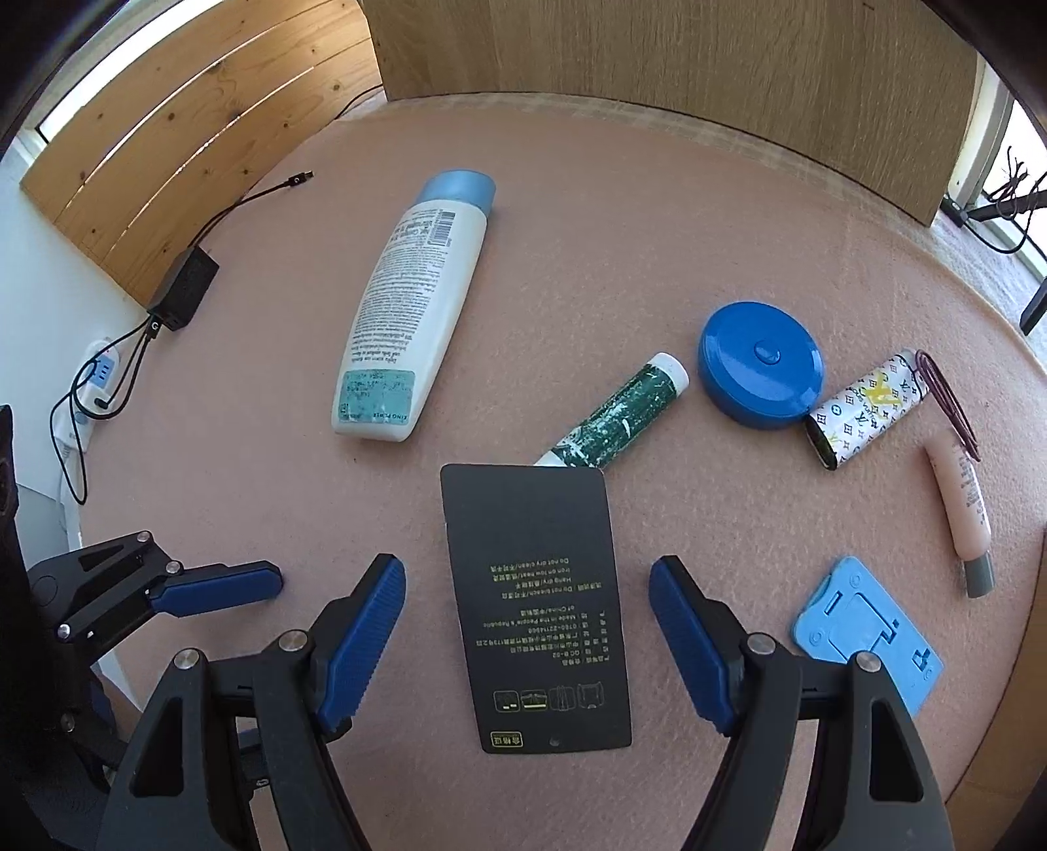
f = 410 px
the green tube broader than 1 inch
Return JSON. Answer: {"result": false}
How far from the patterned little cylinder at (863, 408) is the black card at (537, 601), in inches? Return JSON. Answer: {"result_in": 5.4}
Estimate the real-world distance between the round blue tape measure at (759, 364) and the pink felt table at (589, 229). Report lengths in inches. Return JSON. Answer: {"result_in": 4.2}
